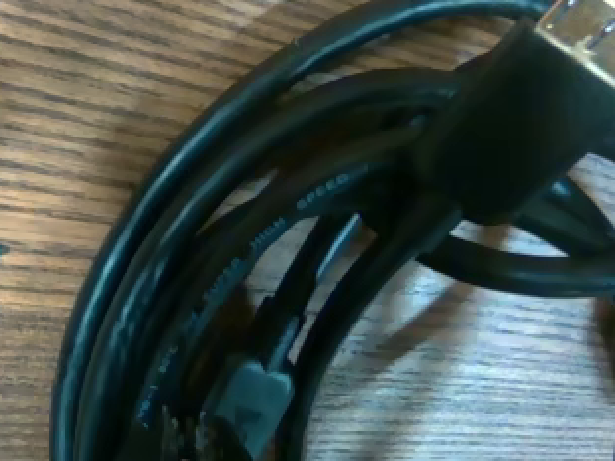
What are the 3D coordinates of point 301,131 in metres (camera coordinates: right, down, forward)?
(-0.001, -0.014, 0.094)

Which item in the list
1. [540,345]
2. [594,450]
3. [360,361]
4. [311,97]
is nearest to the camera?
[311,97]

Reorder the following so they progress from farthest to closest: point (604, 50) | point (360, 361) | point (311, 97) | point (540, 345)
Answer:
point (540, 345) > point (360, 361) > point (311, 97) > point (604, 50)

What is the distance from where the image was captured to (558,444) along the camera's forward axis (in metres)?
0.16

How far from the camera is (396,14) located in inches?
4.05

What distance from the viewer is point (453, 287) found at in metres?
0.13

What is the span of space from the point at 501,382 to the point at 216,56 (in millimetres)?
96

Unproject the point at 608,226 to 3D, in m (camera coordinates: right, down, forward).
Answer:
(0.044, -0.001, 0.104)

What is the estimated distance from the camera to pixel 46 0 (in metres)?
0.08

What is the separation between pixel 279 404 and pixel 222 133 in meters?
0.04

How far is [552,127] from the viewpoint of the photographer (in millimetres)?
79

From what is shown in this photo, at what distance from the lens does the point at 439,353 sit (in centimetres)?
13.6

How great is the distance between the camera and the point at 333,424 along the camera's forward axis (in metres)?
0.13

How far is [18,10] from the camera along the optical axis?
0.264 feet

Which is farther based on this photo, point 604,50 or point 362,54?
point 362,54

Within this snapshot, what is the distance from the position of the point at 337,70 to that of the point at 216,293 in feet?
0.14

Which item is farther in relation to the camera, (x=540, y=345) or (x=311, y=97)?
(x=540, y=345)

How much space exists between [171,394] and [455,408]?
0.237ft

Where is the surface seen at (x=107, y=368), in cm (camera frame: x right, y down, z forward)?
(-2.9, 2.0, 8.9)

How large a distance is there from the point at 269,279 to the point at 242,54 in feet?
0.12

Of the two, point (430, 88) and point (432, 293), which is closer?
point (430, 88)

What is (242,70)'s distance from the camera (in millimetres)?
99

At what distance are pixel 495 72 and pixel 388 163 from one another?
0.02 metres
